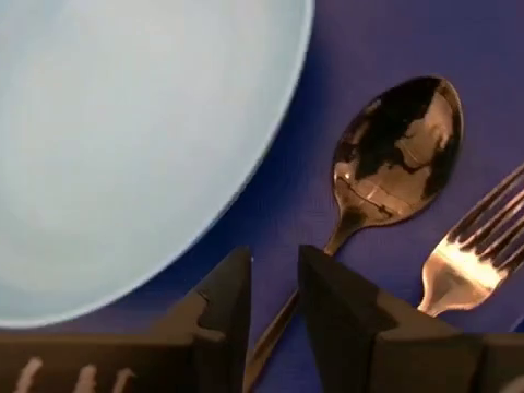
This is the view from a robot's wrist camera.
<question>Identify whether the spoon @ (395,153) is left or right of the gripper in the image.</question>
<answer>Right.</answer>
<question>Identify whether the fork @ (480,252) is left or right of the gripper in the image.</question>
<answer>Right.</answer>
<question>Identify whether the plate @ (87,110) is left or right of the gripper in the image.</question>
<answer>Left.</answer>
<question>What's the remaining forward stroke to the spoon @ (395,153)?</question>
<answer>Approximately 3.3 cm.</answer>
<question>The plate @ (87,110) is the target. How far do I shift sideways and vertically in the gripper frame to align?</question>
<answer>9.7 cm to the left, then 3.3 cm up.</answer>
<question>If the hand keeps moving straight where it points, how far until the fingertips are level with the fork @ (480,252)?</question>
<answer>Approximately 0.7 cm.</answer>
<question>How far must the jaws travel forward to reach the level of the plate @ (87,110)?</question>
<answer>Approximately 10.8 cm.</answer>
